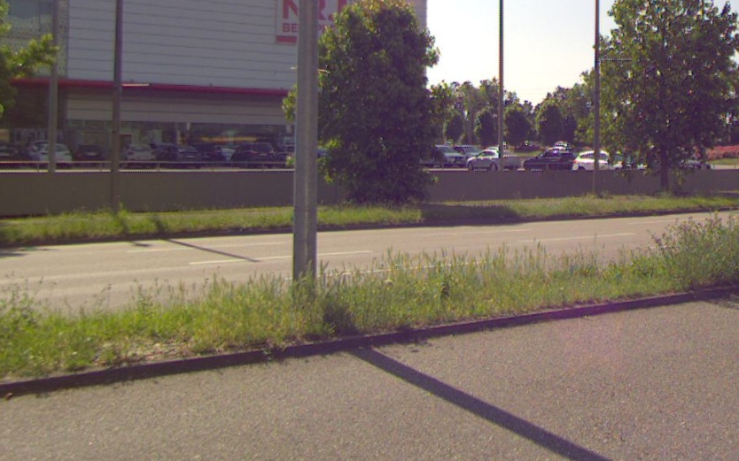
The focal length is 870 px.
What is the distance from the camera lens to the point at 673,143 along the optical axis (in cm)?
3421

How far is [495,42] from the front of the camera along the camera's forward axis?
3712 cm

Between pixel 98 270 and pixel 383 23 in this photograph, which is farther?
pixel 383 23

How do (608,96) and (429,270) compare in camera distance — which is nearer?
(429,270)

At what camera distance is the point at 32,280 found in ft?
36.8

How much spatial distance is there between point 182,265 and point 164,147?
152ft

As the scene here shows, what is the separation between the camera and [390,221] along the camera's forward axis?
20.6m

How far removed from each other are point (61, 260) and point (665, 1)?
1034 inches

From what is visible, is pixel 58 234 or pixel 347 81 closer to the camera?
pixel 58 234

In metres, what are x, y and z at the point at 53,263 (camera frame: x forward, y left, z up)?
(13.05, 4.24, -0.38)

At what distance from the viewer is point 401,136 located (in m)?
27.0

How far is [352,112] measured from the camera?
1062 inches

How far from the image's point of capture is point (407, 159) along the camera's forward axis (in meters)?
27.7

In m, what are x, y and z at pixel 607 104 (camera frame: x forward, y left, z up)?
(35.23, -9.96, 5.00)

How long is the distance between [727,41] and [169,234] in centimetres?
2246

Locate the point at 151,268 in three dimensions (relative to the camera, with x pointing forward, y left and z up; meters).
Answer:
(12.22, 2.78, -0.44)

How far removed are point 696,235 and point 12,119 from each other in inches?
2652

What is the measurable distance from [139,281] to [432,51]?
18.8m

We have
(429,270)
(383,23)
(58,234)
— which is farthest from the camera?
(383,23)

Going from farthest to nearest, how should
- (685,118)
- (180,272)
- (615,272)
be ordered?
(685,118)
(180,272)
(615,272)

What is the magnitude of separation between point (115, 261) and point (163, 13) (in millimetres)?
73428

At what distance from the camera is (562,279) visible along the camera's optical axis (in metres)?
8.08

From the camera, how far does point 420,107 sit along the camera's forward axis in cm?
2825
